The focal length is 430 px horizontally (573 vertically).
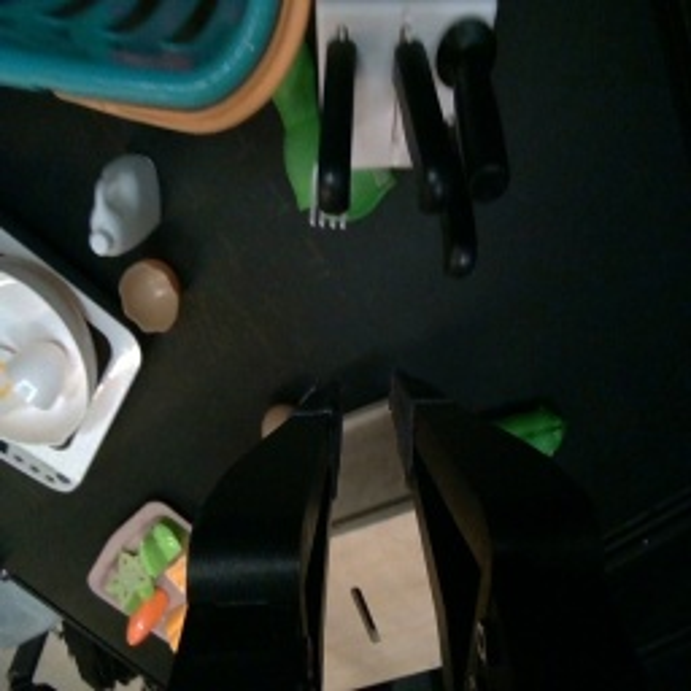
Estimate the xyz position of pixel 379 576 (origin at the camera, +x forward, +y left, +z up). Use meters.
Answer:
(0.327, -0.024, -0.135)

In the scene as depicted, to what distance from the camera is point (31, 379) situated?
0.995 ft

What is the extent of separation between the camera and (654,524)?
457 millimetres

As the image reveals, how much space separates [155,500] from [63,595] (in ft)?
0.598

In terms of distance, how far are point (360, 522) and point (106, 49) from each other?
260 mm

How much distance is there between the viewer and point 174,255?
1.096ft

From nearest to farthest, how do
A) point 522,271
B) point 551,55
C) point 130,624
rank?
point 551,55 → point 522,271 → point 130,624

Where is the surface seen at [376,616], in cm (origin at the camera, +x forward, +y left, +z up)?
(34.7, -2.3, -16.8)

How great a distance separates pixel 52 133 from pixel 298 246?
0.183 meters

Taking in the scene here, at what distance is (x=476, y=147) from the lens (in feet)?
0.529

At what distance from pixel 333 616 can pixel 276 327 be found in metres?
0.185

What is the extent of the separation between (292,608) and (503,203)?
0.303 m

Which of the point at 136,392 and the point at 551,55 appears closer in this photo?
the point at 551,55

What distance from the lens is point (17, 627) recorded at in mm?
691

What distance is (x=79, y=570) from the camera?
48.1 cm

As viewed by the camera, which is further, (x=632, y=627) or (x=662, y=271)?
(x=632, y=627)

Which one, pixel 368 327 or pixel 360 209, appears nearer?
pixel 360 209

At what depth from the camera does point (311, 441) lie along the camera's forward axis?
3.93 inches

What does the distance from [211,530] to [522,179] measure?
0.309 m

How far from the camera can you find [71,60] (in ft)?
0.580

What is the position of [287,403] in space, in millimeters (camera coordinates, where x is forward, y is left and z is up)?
(391, 56, -41)

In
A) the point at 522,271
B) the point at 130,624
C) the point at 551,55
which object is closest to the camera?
the point at 551,55

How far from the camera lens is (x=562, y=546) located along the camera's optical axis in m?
0.072
